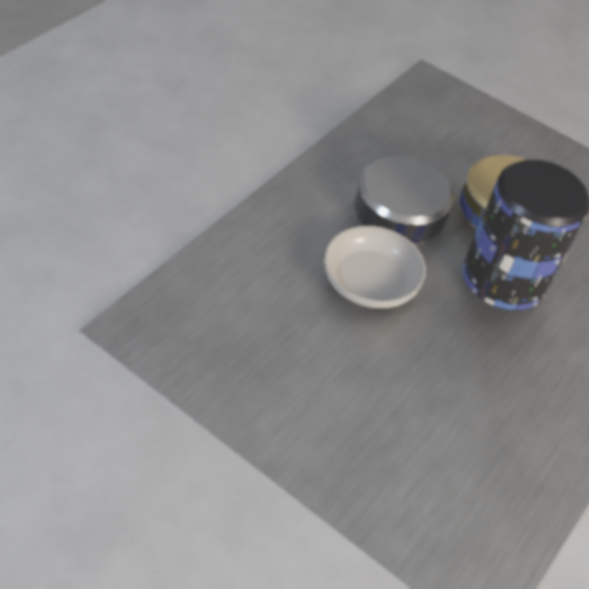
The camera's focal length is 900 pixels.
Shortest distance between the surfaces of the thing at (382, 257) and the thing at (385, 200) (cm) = 0.5
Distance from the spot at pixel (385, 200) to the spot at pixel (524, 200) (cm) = 13.3
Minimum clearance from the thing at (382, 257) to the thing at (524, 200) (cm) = 4.0
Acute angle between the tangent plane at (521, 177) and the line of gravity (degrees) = 90
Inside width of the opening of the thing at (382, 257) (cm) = 8.1
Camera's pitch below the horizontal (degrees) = 50
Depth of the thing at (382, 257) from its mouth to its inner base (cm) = 1.7
